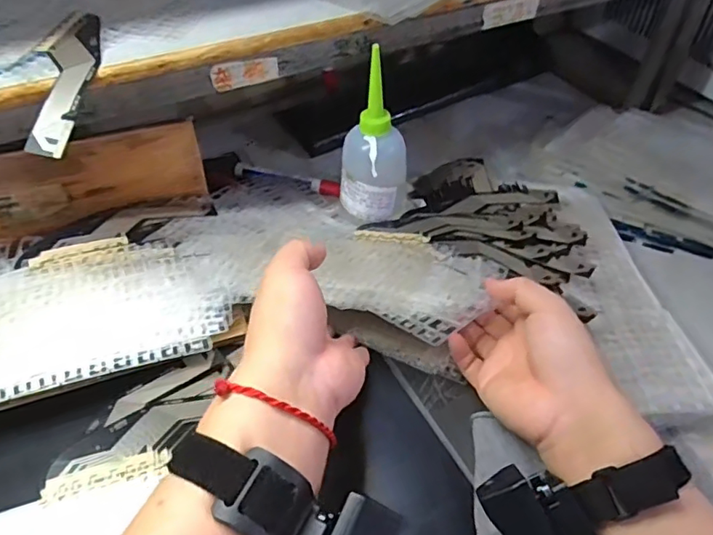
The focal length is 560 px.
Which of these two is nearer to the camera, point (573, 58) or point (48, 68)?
point (48, 68)

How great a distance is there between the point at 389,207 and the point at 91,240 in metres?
0.260

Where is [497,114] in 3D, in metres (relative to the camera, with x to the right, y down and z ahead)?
(0.182, -0.197, 0.722)

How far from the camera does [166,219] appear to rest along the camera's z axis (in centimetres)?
49.2

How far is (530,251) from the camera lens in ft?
1.542

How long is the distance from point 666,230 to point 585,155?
0.124 metres

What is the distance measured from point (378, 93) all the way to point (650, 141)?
1.247 feet

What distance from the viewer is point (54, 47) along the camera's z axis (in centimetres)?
38.4

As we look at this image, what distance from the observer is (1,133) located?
0.377 meters

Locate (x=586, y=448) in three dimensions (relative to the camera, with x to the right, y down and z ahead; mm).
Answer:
(134, 105, 327)

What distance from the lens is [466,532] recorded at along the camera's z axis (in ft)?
1.157

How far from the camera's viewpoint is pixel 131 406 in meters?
0.404

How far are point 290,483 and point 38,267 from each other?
0.295m

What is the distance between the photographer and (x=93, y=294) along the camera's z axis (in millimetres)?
418

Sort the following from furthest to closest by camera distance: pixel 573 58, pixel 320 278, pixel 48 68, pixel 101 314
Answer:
pixel 573 58, pixel 320 278, pixel 101 314, pixel 48 68

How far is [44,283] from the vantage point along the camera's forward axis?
42.0 cm

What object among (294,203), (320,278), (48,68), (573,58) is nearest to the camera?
(48,68)

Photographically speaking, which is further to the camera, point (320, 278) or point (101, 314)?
point (320, 278)

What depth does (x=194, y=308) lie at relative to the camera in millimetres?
426

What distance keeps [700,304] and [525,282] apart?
22.3 centimetres

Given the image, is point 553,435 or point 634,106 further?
point 634,106

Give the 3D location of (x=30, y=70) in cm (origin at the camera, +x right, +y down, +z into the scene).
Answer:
(-21.6, -13.0, 36.6)

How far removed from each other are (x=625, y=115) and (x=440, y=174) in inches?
10.96
